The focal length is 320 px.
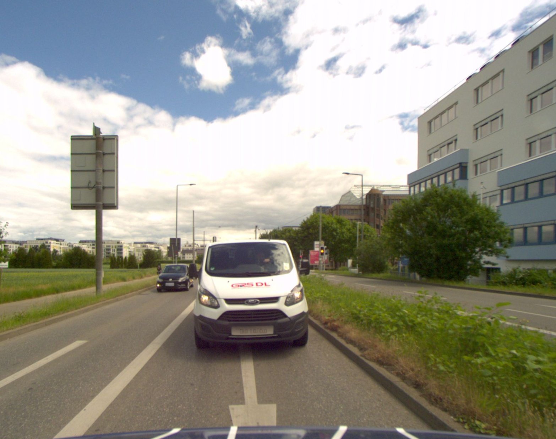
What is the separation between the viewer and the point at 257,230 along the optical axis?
44.0 m

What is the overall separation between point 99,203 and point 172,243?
70.9ft

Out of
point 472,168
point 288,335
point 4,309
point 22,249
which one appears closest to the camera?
point 288,335

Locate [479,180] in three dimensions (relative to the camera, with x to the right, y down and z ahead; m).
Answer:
(19.86, -3.60, 36.65)

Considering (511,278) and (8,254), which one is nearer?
(8,254)

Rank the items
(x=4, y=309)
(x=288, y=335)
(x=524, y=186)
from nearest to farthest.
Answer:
(x=288, y=335), (x=4, y=309), (x=524, y=186)

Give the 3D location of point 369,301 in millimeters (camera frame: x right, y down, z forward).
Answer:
(2356, 2214, 8766)

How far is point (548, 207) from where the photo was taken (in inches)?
1105

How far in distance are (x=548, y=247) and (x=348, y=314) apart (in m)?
27.6

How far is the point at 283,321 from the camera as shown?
15.7ft

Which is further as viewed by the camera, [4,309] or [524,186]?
[524,186]

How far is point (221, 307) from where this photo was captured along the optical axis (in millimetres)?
4660

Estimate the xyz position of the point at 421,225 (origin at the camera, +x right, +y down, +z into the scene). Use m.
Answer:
(9.10, 0.56, 22.73)

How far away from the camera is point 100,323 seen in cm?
822

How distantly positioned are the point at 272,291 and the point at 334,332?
171cm

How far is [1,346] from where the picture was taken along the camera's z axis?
5.52m

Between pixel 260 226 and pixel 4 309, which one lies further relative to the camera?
pixel 260 226

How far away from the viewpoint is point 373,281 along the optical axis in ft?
78.9

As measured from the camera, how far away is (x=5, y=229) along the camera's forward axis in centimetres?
1938

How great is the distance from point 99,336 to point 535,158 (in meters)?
35.4

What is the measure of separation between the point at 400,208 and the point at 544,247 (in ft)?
46.1

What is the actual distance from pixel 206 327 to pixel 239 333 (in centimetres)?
52

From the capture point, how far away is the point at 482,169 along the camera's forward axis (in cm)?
3674
